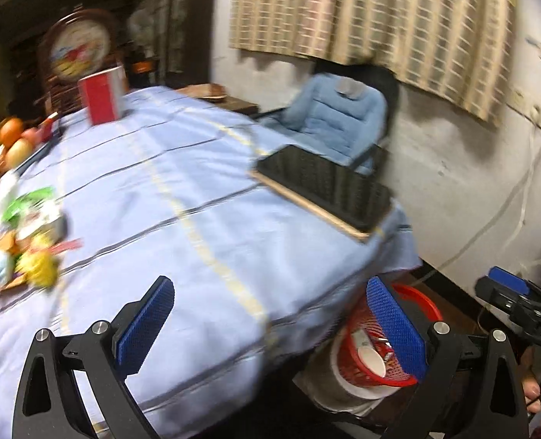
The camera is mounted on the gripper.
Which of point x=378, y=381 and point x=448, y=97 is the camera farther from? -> point x=448, y=97
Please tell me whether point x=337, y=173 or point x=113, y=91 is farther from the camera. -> point x=113, y=91
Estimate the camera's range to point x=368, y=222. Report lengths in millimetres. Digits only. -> 220
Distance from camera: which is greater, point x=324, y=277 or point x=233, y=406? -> point x=324, y=277
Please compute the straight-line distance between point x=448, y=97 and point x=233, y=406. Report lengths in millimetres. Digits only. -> 844
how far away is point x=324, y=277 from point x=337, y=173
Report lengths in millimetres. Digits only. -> 136
